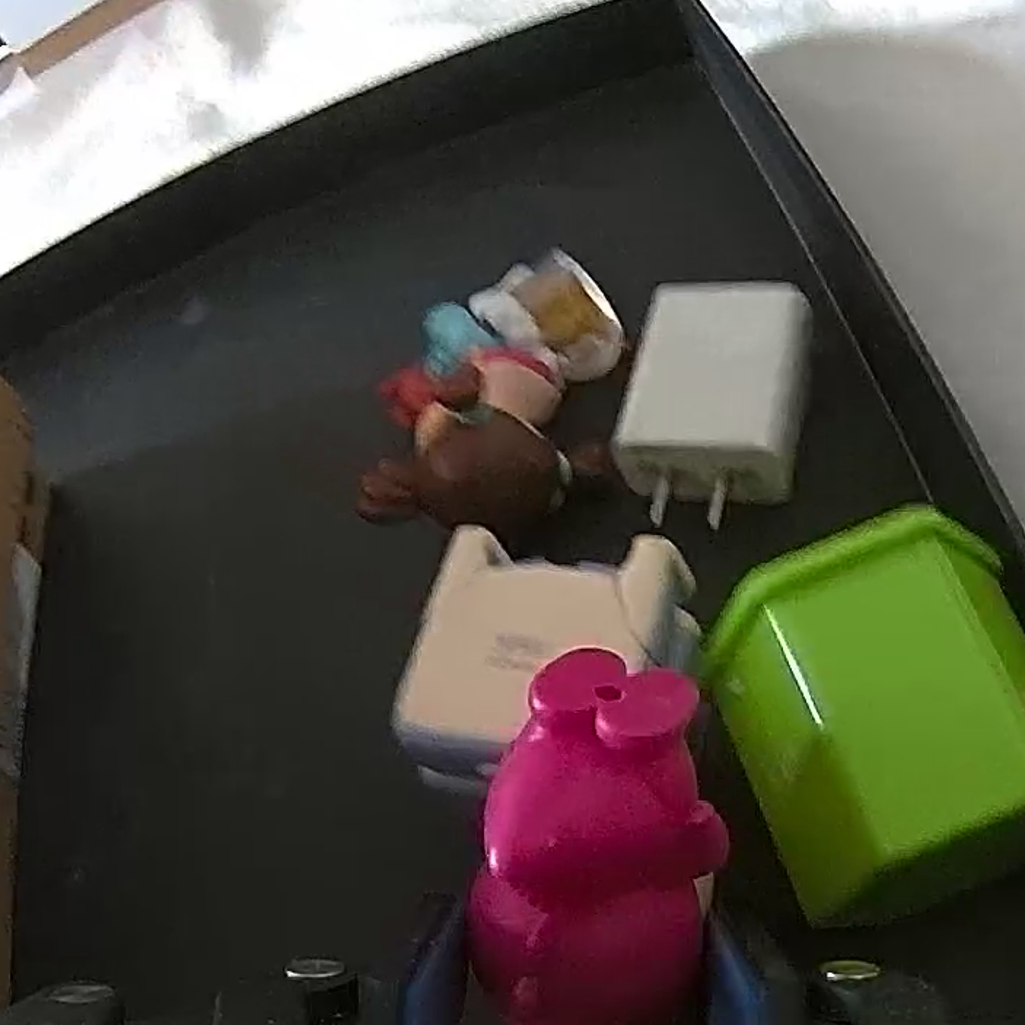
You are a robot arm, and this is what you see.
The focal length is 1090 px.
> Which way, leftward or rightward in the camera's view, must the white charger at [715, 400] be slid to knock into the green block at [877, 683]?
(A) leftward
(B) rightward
B
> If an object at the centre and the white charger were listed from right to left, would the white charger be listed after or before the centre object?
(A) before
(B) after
A
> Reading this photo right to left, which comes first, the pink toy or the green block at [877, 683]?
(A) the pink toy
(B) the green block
B
